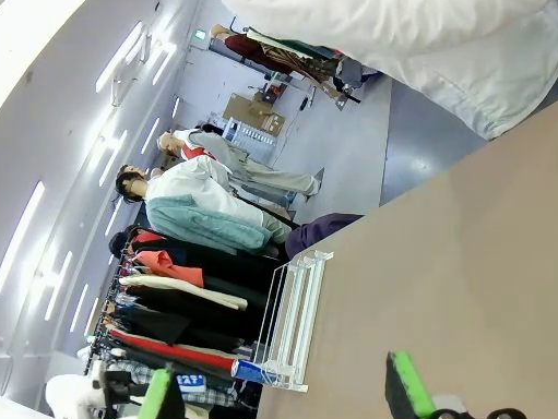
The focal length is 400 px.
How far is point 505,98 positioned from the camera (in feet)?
1.955

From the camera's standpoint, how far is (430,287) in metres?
0.637

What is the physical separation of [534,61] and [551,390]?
0.518 meters

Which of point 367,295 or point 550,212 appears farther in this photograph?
point 367,295

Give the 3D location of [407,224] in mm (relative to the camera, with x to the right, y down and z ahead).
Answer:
(264, 29, 781)

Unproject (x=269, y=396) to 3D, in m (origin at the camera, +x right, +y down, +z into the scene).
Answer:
(-0.032, 0.547, 1.069)

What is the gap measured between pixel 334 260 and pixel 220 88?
527.4 centimetres

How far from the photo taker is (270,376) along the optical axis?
1040 millimetres

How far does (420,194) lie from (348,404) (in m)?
0.449

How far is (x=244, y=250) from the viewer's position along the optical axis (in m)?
2.135

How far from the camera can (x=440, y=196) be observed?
71.0 cm

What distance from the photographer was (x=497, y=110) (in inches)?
24.47

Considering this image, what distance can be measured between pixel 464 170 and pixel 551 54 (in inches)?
10.85

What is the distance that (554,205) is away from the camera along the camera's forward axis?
1.471 feet

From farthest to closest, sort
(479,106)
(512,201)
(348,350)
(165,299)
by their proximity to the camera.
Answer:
(165,299) > (348,350) > (479,106) > (512,201)

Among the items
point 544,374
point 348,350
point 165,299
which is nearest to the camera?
point 544,374

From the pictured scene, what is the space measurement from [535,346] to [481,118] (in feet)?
1.417

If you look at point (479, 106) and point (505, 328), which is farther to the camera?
point (479, 106)

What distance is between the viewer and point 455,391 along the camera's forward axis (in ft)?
1.598

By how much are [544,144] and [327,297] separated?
25.83 inches

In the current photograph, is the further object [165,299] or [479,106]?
[165,299]

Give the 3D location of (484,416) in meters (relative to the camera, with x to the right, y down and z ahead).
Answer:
(0.268, 0.268, 0.417)

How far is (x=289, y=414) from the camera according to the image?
2.990 ft
